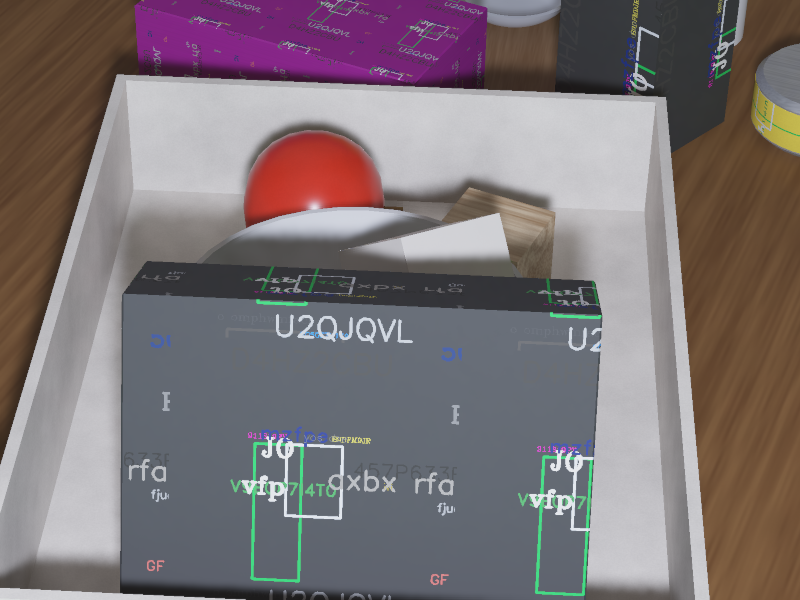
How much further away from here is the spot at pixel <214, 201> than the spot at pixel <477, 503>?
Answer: Depth difference is 321mm.
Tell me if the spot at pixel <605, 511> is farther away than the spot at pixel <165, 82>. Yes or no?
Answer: No
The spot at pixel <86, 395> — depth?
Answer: Depth: 1076mm.
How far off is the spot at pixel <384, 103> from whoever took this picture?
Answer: It's about 1177mm away.
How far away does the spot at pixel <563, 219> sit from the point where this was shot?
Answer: Its depth is about 1204mm.
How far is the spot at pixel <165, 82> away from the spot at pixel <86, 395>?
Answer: About 196mm apart.
